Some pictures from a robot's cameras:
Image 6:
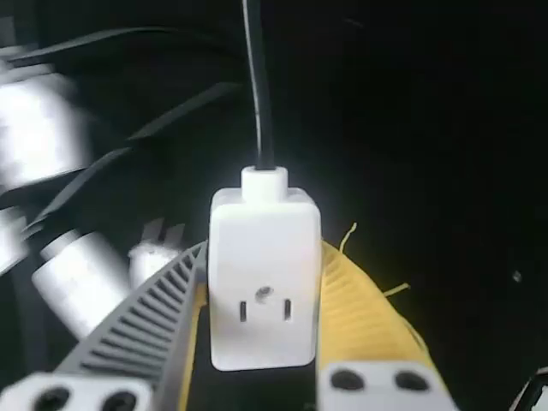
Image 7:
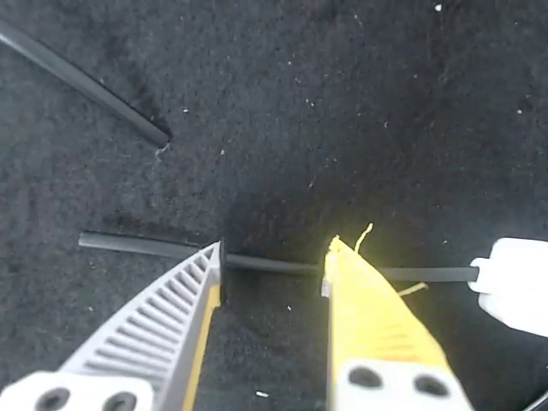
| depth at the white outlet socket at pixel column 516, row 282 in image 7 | 134 millimeters |
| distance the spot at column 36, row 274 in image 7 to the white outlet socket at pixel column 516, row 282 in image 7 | 162 millimeters |
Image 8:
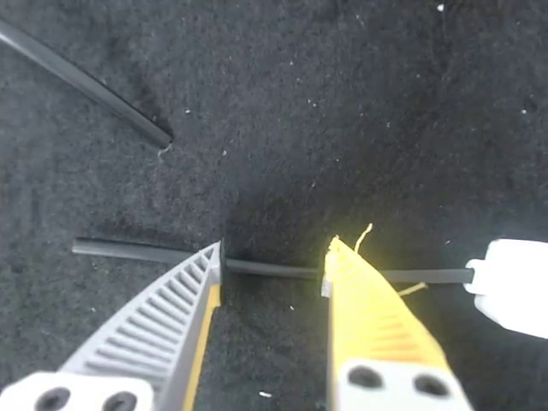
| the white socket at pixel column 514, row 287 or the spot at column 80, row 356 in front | The spot at column 80, row 356 |
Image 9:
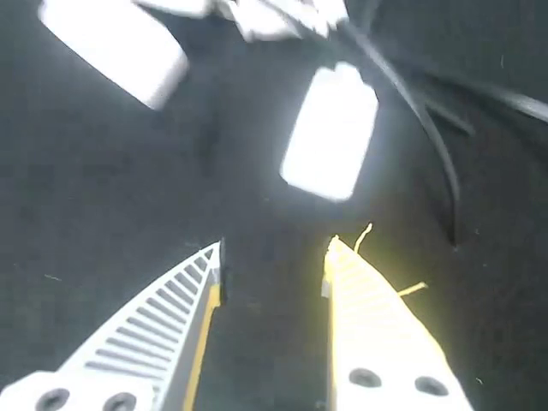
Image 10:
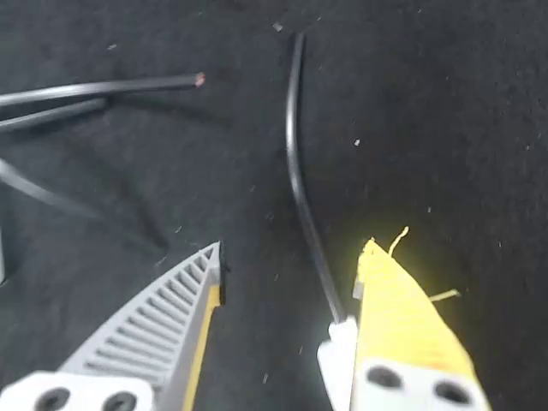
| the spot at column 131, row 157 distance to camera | 177 millimeters |
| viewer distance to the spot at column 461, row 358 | 80 millimeters |
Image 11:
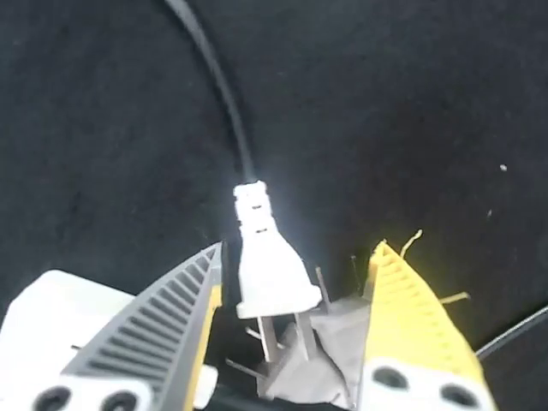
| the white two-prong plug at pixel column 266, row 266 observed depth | 119 millimeters |
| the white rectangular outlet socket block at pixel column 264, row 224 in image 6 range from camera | 112 millimeters |
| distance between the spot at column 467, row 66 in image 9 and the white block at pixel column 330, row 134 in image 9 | 76 millimeters |
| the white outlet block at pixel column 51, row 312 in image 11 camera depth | 119 millimeters |
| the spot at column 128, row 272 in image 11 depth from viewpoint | 125 millimeters |
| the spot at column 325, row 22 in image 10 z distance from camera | 192 millimeters |
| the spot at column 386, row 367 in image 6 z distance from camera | 76 millimeters |
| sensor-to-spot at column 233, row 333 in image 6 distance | 116 millimeters |
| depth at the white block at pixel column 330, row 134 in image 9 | 181 millimeters |
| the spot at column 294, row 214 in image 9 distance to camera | 184 millimeters |
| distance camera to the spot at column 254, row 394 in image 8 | 142 millimeters |
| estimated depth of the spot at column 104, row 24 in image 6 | 225 millimeters |
